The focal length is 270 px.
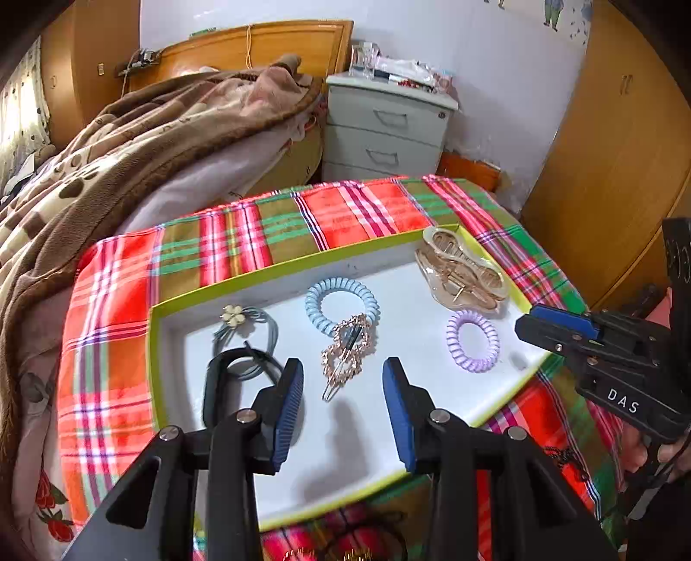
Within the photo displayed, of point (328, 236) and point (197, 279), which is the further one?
point (328, 236)

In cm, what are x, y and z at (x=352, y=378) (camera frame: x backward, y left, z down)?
(-17.0, -0.7, 5.4)

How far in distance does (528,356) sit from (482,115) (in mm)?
1216

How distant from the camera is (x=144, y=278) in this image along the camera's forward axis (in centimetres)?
19.3

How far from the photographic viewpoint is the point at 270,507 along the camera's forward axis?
114mm

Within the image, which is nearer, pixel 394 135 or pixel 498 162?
pixel 394 135

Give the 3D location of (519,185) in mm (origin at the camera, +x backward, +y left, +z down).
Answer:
(-1064, -922, -579)

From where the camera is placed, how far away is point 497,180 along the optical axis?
94.3cm

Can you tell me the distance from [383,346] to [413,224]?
154mm

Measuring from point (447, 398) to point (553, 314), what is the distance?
0.101 metres

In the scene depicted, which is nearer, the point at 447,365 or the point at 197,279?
the point at 447,365

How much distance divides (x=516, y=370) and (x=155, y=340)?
0.274 metres

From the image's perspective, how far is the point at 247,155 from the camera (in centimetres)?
46.3

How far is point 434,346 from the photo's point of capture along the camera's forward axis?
0.190 meters

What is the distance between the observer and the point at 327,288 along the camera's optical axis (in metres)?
0.208

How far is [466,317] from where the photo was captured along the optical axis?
7.99 inches

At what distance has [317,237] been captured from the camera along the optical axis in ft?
0.793

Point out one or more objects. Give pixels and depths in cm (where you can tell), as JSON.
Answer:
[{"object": "grey nightstand", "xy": [385, 125], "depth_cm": 68.9}, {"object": "gold barrette", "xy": [346, 350], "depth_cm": 17.0}, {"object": "wooden wardrobe", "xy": [613, 151]}, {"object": "black clip", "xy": [218, 389], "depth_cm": 14.1}, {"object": "brown blanket", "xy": [130, 151]}, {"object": "purple spiral hair tie", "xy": [473, 341]}]
